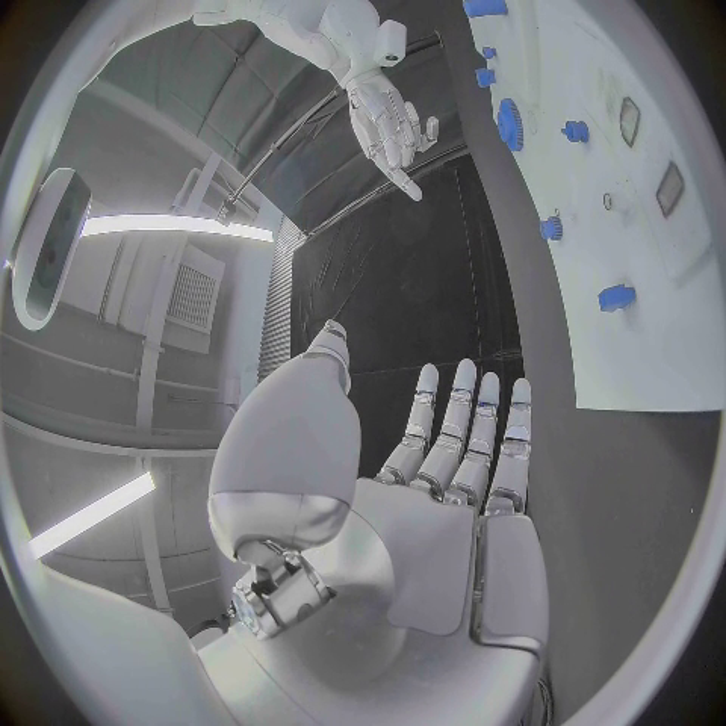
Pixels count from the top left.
The 3D distance between the spot at pixel 215,330 and the spot at pixel 292,256 comes to one hundred twenty-six centimetres.
The 3D distance between the spot at pixel 230,269 and the spot at pixel 409,359 comes to two hundred thirty centimetres.
The 3D distance between the spot at pixel 212,359 and the spot at pixel 350,271 comes to one hundred ninety-four centimetres.
Of the spot at pixel 215,330 and the spot at pixel 292,256, the one sitting further away is the spot at pixel 215,330.
Looking through the camera, the spot at pixel 345,189 is about one hundred eighteen centimetres away.
The spot at pixel 350,271 and the spot at pixel 230,269 differ in depth, and the closer of them is the spot at pixel 350,271.
